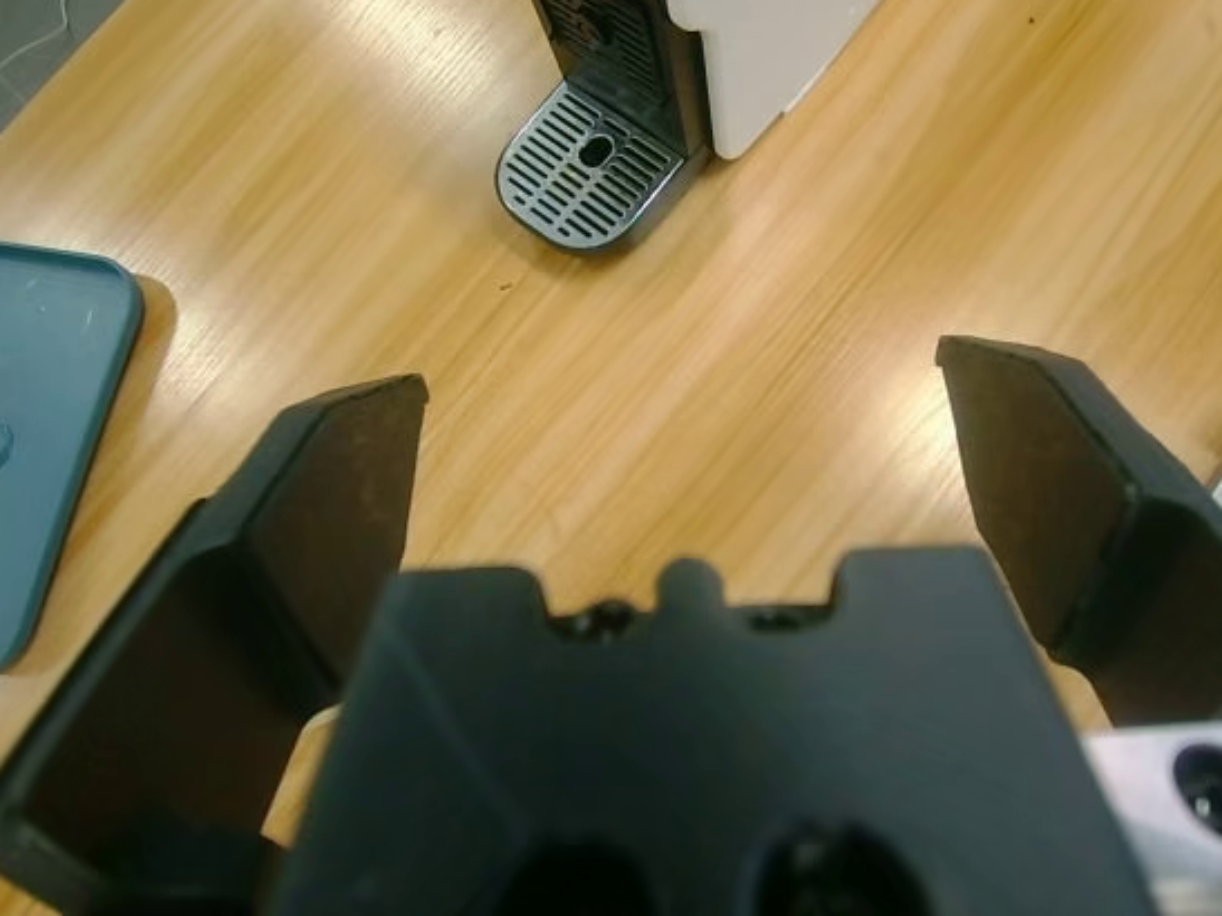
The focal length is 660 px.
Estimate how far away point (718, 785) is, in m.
0.043
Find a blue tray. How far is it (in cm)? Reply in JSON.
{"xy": [48, 322], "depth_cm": 38.0}
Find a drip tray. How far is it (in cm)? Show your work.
Location: (584, 177)
Endpoints: (552, 242), (624, 119)
Size in the image = sqrt((624 - 552)^2 + (242 - 119)^2) = 143 px
Real size: about 7.6 cm
Distance from the camera = focal length * real size / size in the image = 660 * 7.6 / 143 = 35.1 cm
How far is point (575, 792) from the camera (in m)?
0.043
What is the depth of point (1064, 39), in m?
0.352
